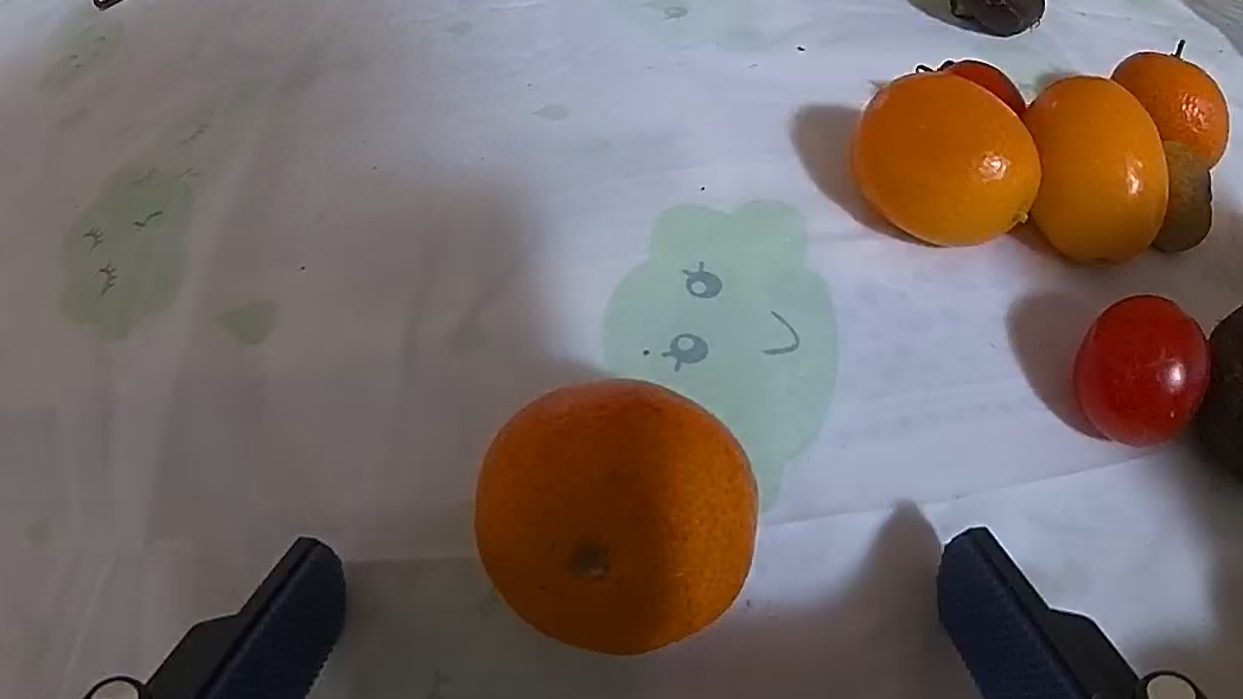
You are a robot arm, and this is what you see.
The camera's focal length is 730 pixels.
Q1. To grab the red tomato at (x=1141, y=367), should the gripper move toward the left or right side of the image?
1. right
2. left
A1. 1

Q2. Putting the red tomato at (x=1141, y=367) into the spot the mandarin at (x=616, y=515) currently occupies means moving it which way in the image, right or left?
1. left
2. right
A2. 1

Q3. If you crop this photo a little at a time from the bottom edge, which of the red tomato at (x=1141, y=367) or the mandarin at (x=616, y=515) gets cut off first?
1. the red tomato
2. the mandarin
A3. 2

